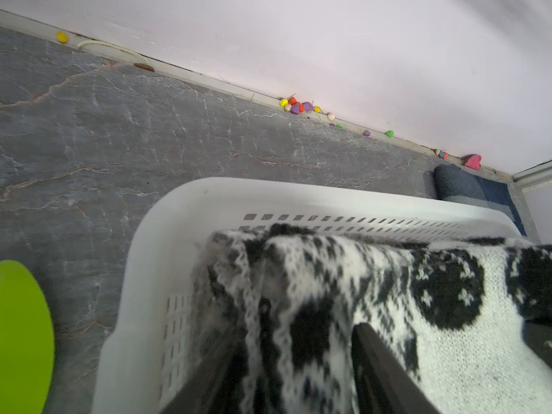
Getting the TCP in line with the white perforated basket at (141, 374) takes 2.2 inches to the left and 0.0 inches down.
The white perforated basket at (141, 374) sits 3.3 inches from the camera.
